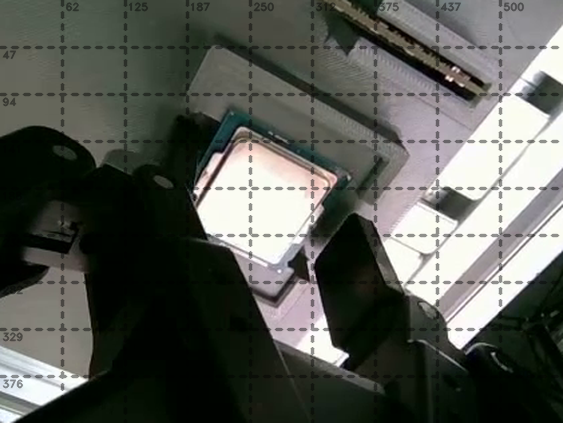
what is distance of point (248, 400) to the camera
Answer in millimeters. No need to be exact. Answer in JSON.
{"value_mm": 68}
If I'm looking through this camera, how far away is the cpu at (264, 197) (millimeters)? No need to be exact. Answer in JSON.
{"value_mm": 142}
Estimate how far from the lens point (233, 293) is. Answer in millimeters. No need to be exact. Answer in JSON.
{"value_mm": 88}
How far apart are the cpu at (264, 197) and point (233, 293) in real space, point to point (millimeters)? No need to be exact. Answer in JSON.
{"value_mm": 56}
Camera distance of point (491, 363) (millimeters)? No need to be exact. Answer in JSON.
{"value_mm": 115}
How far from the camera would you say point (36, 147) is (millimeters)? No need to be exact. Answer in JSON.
{"value_mm": 103}
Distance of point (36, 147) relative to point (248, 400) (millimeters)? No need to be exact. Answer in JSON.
{"value_mm": 68}
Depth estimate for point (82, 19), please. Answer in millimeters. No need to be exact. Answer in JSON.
{"value_mm": 129}
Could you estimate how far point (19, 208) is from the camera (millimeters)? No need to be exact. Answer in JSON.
{"value_mm": 88}
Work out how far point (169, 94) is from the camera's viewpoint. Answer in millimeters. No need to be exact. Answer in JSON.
{"value_mm": 140}
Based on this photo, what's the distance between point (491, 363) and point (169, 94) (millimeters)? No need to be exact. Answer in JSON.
{"value_mm": 101}
